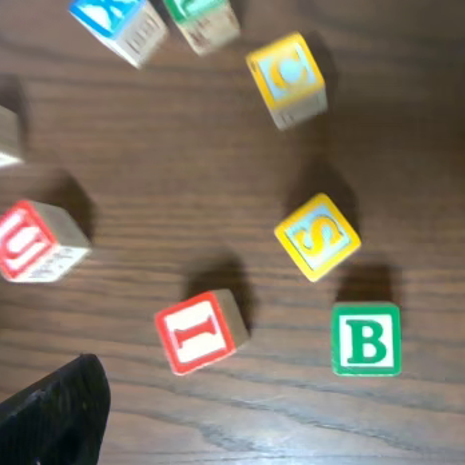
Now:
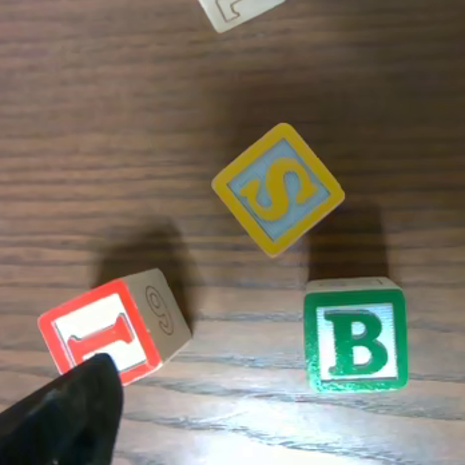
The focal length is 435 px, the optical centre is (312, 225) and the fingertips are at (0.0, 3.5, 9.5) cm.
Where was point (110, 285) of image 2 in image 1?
[202, 295]
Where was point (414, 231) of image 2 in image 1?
[411, 271]
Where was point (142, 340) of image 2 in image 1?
[223, 333]
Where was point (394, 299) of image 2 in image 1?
[392, 313]
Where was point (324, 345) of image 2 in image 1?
[344, 342]
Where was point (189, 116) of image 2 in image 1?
[256, 185]
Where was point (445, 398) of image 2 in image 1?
[432, 394]
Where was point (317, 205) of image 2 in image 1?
[343, 248]
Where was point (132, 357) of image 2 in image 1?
[216, 344]
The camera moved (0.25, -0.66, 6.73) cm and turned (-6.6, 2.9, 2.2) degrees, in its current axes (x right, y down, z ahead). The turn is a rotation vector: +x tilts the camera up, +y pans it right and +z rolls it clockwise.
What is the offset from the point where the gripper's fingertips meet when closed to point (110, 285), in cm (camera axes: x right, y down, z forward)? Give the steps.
Match in image 1: (202, 295)
Lens distortion: small
Without the rotation = (202, 295) rotated by (6.6, -2.9, -2.2) degrees = (182, 250)
Parallax in x = 182 - 110 = 72 px
Pixels from centre = 182 - 312 = -130 px
Depth = (focal length * move right - pixels from centre * move ahead) / parallax = (435 * 0.25 - (-130) * 6.73) / 72 = (108.75 - (-874.9)) / 72 = 983.65 / 72 = 13.7 cm
Right of the camera = (x - centre x) * depth / focal length = (110 - 312) * 13.7 / 435 = -6.4 cm
Down from the camera = (y - centre y) * depth / focal length = (285 - 225) * 13.7 / 435 = 1.9 cm
Offset = (right, down, depth) - fingertips = (-6.4, 1.9, 13.7) - (0.0, 3.5, 9.5) = (-6.4, -1.6, 4.2) cm
Between the fingers? no
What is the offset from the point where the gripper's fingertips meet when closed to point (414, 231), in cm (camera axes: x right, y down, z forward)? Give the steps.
Match in image 1: (411, 271)
Lens distortion: small
Without the rotation = (411, 271) rotated by (6.6, -2.9, -2.2) degrees = (388, 217)
Parallax in x = 388 - 414 = -26 px
Pixels from centre = 388 - 312 = 76 px
Depth = (focal length * move right - pixels from centre * move ahead) / parallax = (435 * 0.25 - 76 * 6.73) / (-26) = (108.75 - 511.48) / (-26) = -402.73 / (-26) = 15.5 cm
Right of the camera = (x - centre x) * depth / focal length = (414 - 312) * 15.5 / 435 = 3.6 cm
Down from the camera = (y - centre y) * depth / focal length = (231 - 225) * 15.5 / 435 = 0.2 cm
Offset = (right, down, depth) - fingertips = (3.6, 0.2, 15.5) - (0.0, 3.5, 9.5) = (3.6, -3.3, 6.0) cm
Between the fingers? no
